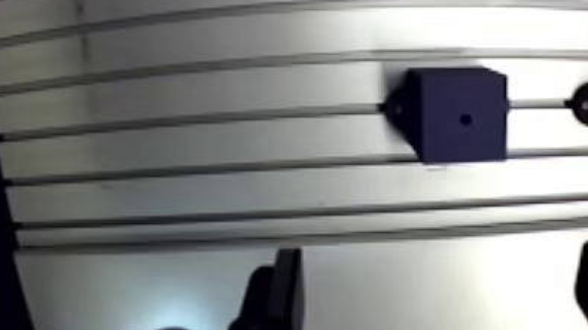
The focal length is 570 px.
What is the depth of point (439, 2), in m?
0.508
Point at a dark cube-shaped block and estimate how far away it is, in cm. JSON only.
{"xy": [448, 104], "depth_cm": 46.4}
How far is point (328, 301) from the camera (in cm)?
58.4
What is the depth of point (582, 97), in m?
0.525
